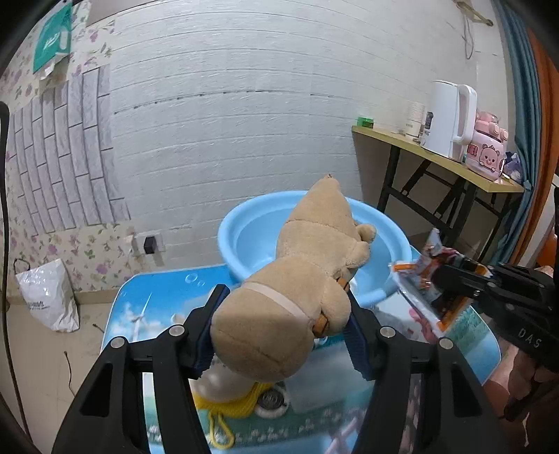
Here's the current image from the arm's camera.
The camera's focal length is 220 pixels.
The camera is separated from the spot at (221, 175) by 715 mm.
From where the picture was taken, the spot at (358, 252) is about 103 mm away.
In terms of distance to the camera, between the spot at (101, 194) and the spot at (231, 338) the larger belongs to the spot at (101, 194).
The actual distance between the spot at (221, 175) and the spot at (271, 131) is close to 233 mm.
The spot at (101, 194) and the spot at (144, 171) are 211 mm apart.
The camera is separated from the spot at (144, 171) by 606 mm.
